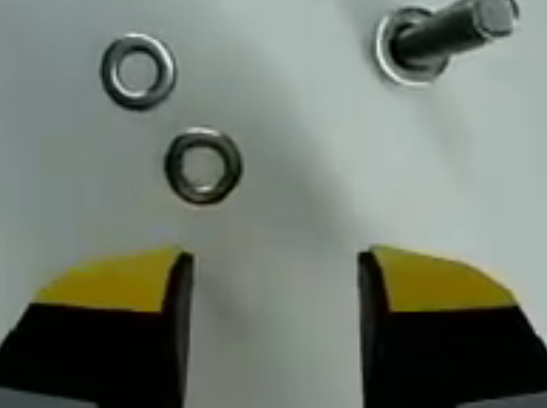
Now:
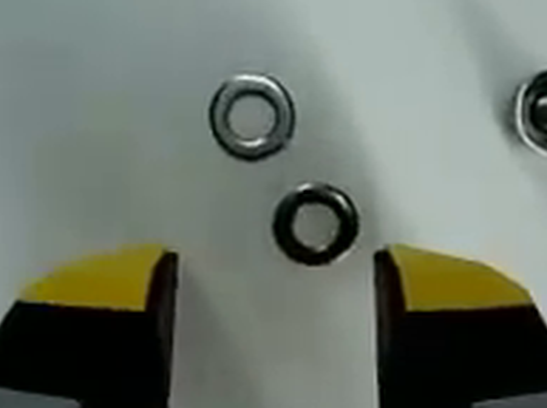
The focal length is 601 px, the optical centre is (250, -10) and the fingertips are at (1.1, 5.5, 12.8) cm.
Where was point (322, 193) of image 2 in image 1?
[207, 137]
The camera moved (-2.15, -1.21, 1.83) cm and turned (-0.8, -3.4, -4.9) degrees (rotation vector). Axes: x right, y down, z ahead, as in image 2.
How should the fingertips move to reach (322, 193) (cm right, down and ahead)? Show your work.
Match in image 1: (207, 137)
Lens distortion: small
Without the rotation = (207, 137) rotated by (0.8, 3.4, 4.9) degrees = (231, 125)
Disparity in x = 231 − 322 = -91 px
Pixels from centre = 231 − 250 = -19 px
Depth = (focal length × move right − pixels from centre × move ahead) / disparity = (601 × (-2.15) − (-19) × 1.83) / (-91) = (-1292.15 − (-34.77)) / (-91) = -1257.38 / (-91) = 13.8 cm
Right of the camera ≈ 1.7 cm
Down from the camera ≈ 4.9 cm
From the fingertips = (right, down, depth) − fingertips = (1.7, 4.9, 13.8) − (1.1, 5.5, 12.8) = (0.6, -0.6, 1.0) cm
Would the fingertips close on that exact spot? maybe
